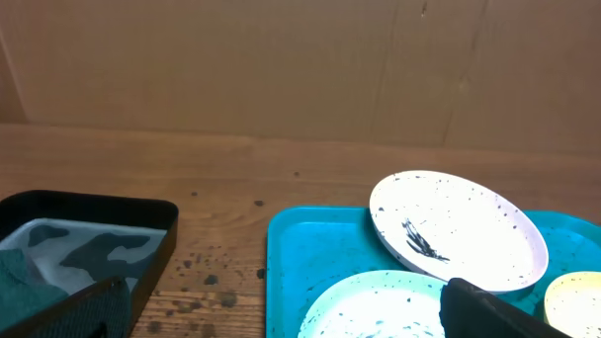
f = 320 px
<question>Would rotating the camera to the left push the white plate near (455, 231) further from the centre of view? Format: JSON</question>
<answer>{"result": "yes"}</answer>
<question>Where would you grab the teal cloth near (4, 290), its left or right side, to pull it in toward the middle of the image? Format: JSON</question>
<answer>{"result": "right"}</answer>
